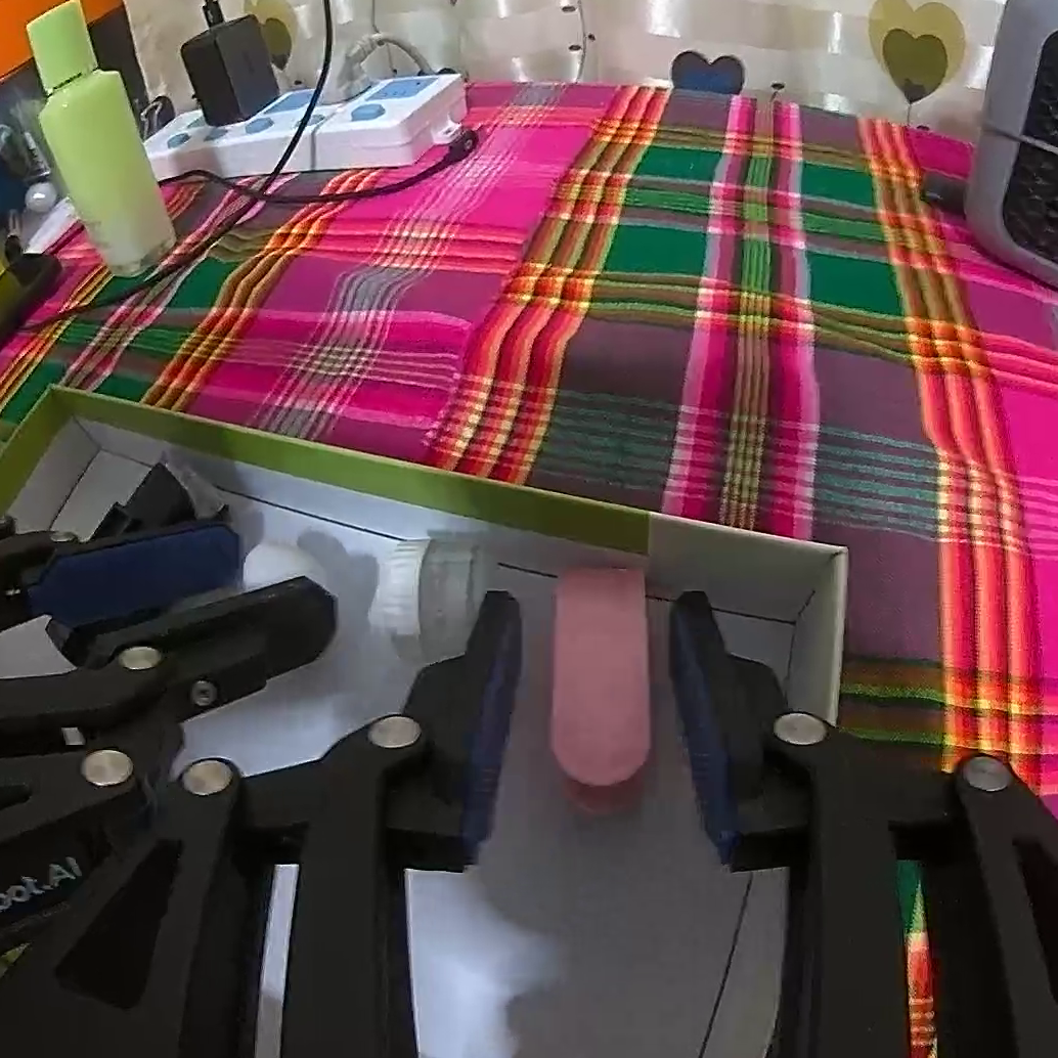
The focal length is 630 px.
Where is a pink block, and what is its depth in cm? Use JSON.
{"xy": [602, 642], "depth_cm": 11.4}
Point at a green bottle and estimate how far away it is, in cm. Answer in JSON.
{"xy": [101, 161], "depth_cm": 21.1}
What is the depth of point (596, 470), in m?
0.168
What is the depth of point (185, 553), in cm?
13.0
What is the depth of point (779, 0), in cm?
30.2
